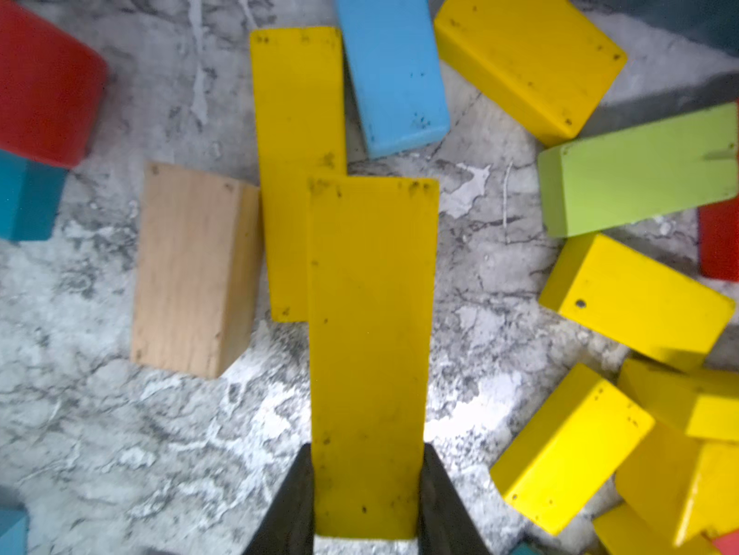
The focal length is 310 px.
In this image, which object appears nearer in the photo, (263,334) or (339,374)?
(339,374)

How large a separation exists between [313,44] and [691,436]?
17.7cm

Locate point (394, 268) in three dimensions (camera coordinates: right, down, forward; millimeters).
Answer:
(5, -2, 69)

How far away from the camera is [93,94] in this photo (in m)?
0.099

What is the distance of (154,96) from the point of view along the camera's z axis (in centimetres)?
11.0

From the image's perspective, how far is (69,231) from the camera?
11.5 cm

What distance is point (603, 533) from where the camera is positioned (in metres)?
0.135

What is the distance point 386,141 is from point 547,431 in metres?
0.119

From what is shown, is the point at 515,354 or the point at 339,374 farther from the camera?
the point at 515,354

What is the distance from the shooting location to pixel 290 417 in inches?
5.09

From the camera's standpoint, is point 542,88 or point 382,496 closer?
point 382,496

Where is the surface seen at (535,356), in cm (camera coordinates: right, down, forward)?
(6.8, 3.0, 13.0)

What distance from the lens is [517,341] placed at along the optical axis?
12.8 centimetres

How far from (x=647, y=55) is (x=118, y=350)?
225mm

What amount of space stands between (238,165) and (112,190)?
0.048 meters

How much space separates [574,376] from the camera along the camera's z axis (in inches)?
4.99

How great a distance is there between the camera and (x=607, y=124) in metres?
0.117

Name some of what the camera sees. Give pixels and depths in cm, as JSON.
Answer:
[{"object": "yellow bar", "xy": [369, 313], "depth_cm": 7.1}]
